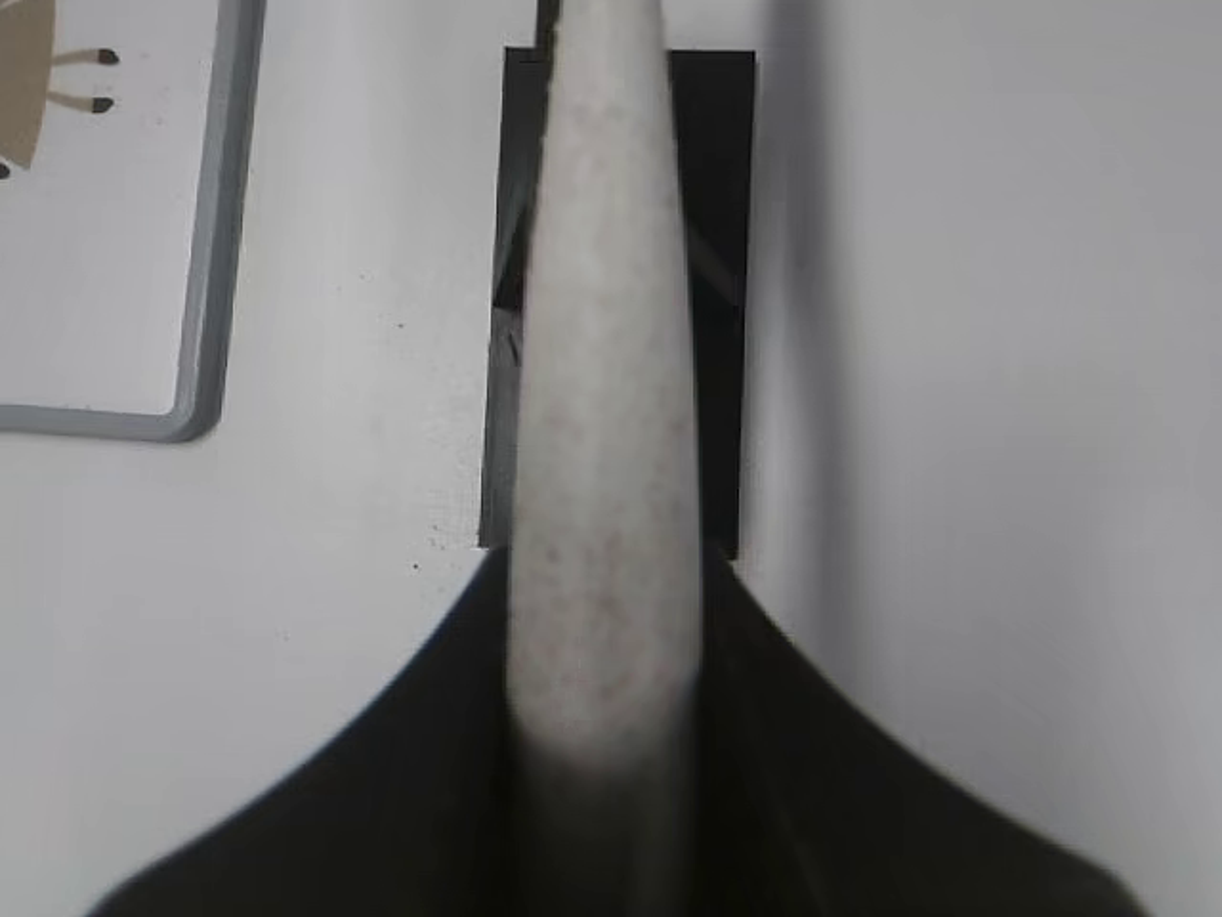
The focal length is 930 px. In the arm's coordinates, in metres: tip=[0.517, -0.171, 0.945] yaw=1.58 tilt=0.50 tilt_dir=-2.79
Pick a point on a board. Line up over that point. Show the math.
Board: pixel (117, 287)
Spot straight below the gripper: (605, 620)
Error right in the image ~ -0.179 m
Error up in the image ~ 0.077 m
Image right, in the arm's axes = (cos(yaw), sin(yaw)) = (cos(1.58), sin(1.58)) = (-0.009, 1.000)
Image up, in the arm's axes = (-sin(yaw), cos(yaw)) = (-1.000, -0.009)
Move = error right * image right + error up * image up = -0.179 * (-0.009, 1.000) + 0.077 * (-1.000, -0.009) = (-0.075, -0.180) m
New position = tip + move = (0.517, -0.171) + (-0.075, -0.180) = (0.442, -0.351) m
Distance to move = sqrt((-0.075)**2 + (-0.180)**2) = 0.195 m
Already lined up (within 0.02 m)? 0.195 >= 0.02, so no
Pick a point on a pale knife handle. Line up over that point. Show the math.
Pale knife handle: pixel (600, 383)
Spot straight below the gripper: (605, 620)
Error right in the image ~ 0.005 m
Error up in the image ~ 0.028 m
Image right, in the arm's axes = (cos(yaw), sin(yaw)) = (cos(1.58), sin(1.58)) = (-0.009, 1.000)
Image up, in the arm's axes = (-sin(yaw), cos(yaw)) = (-1.000, -0.009)
Move = error right * image right + error up * image up = 0.005 * (-0.009, 1.000) + 0.028 * (-1.000, -0.009) = (-0.028, 0.005) m
New position = tip + move = (0.517, -0.171) + (-0.028, 0.005) = (0.489, -0.166) m
Distance to move = sqrt((-0.028)**2 + 0.005**2) = 0.028 m
Already lined up (within 0.02 m)? 0.028 >= 0.02, so no
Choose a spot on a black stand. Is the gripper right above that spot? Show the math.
Black stand: pixel (724, 287)
Spot straight below the gripper: (605, 620)
Error right in the image ~ 0.011 m
Error up in the image ~ 0.068 m
Image right, in the arm's axes = (cos(yaw), sin(yaw)) = (cos(1.58), sin(1.58)) = (-0.009, 1.000)
Image up, in the arm's axes = (-sin(yaw), cos(yaw)) = (-1.000, -0.009)
Move = error right * image right + error up * image up = 0.011 * (-0.009, 1.000) + 0.068 * (-1.000, -0.009) = (-0.068, 0.010) m
New position = tip + move = (0.517, -0.171) + (-0.068, 0.010) = (0.449, -0.161) m
Distance to move = sqrt((-0.068)**2 + 0.010**2) = 0.069 m
Lined up (within 0.02 m)? 0.069 >= 0.02, so no
